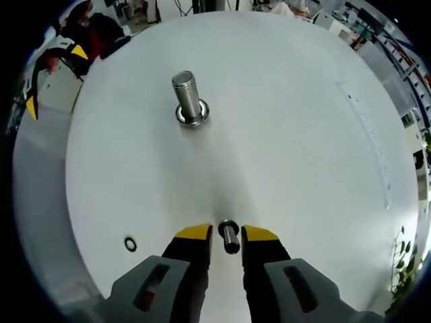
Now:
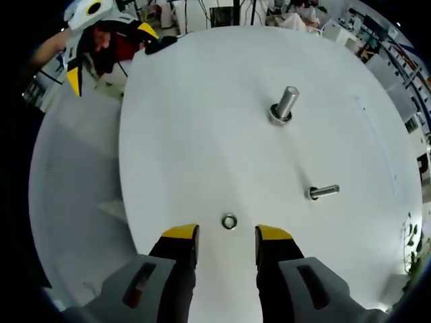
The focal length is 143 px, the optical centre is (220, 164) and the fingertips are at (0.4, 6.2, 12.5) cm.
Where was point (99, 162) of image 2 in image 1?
[55, 173]
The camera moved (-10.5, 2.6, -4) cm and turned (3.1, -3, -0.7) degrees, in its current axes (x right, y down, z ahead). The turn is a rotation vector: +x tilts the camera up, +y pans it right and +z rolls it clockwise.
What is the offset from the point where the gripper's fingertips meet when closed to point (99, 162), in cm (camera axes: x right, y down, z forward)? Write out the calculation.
Same point in image 1: (55, 173)
Lens distortion: too large to triangulate
Depth ≈ 17.7 cm
Right of the camera ≈ -20.4 cm
Down from the camera ≈ -0.4 cm
From the fingertips = (right, down, depth) − fingertips = (-20.4, -0.4, 17.7) − (0.4, 6.2, 12.5) = (-20.8, -6.6, 5.2) cm
If I closed now, would that point be between the fingertips? no
